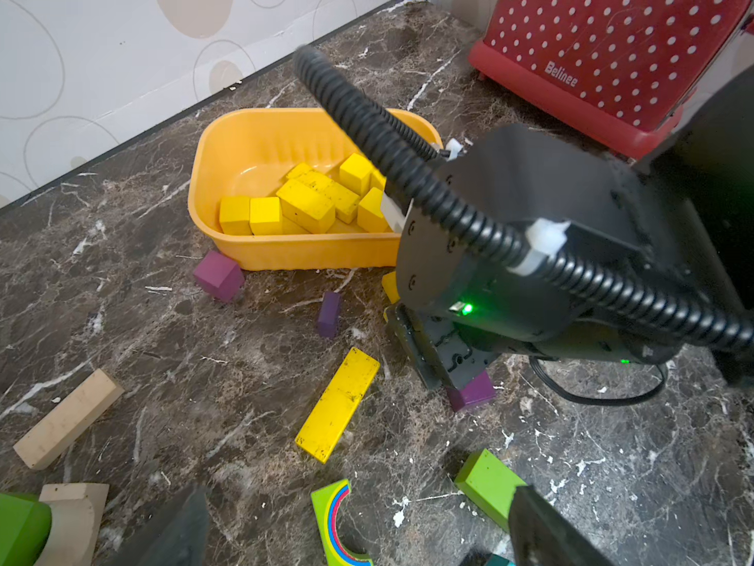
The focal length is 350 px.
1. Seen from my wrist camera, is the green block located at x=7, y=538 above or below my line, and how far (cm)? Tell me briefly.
Should be 14.0 cm down.
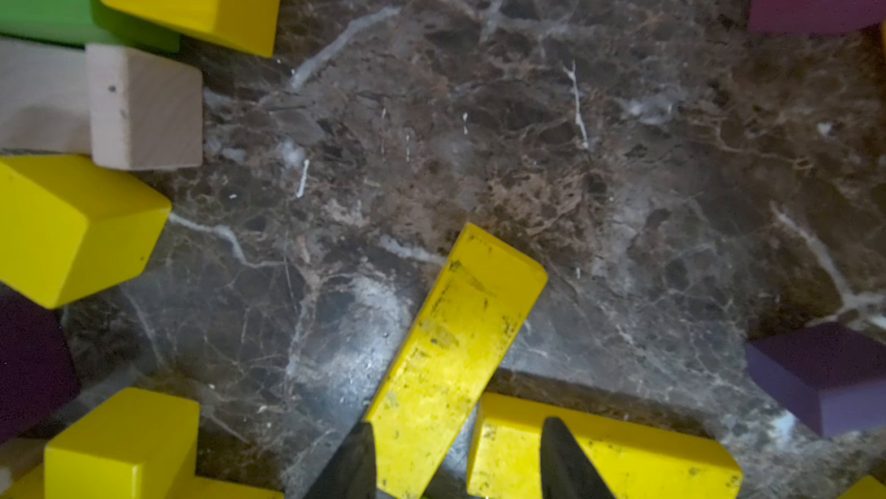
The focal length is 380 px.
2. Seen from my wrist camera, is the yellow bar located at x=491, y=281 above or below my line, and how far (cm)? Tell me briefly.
Should be 1.9 cm up.
